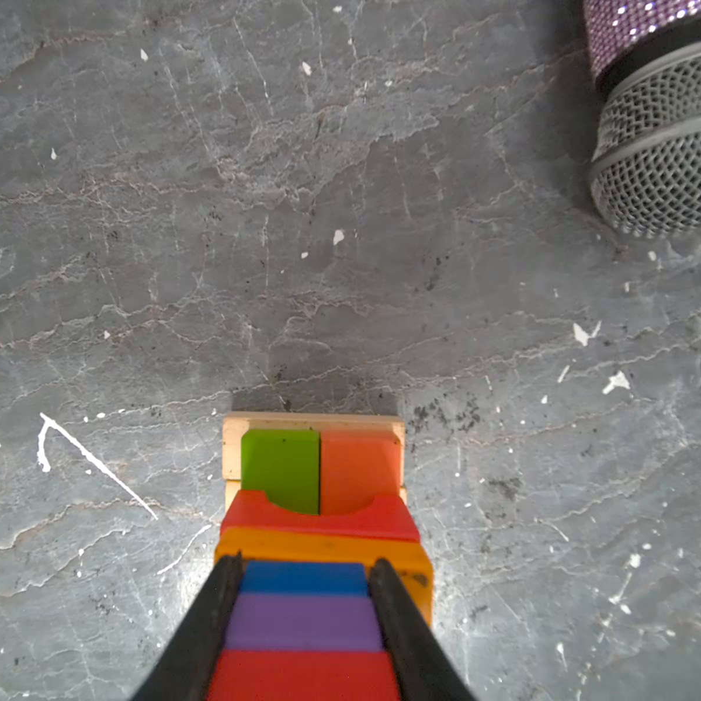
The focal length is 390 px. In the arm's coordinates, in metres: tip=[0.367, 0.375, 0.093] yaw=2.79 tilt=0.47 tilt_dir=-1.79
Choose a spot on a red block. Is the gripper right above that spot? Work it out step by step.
Red block: pixel (257, 675)
Spot straight below the gripper: (301, 574)
Error right in the picture: about -0.005 m
Error up in the picture: about 0.000 m
Picture right, in the arm's axes = (cos(yaw), sin(yaw)) = (cos(2.79), sin(2.79)) = (-0.939, 0.344)
Picture up, in the arm's axes = (-sin(yaw), cos(yaw)) = (-0.344, -0.939)
Move = error right * picture right + error up * picture up = -0.005 * (-0.939, 0.344) + 0.000 * (-0.344, -0.939) = (0.005, -0.002) m
Target = tip + move = (0.367, 0.375) + (0.005, -0.002) = (0.372, 0.373) m
Distance to move = sqrt(0.005^2 + (-0.002)^2) = 0.005 m
Lined up (within 0.02 m)? 0.005 < 0.02, so yes
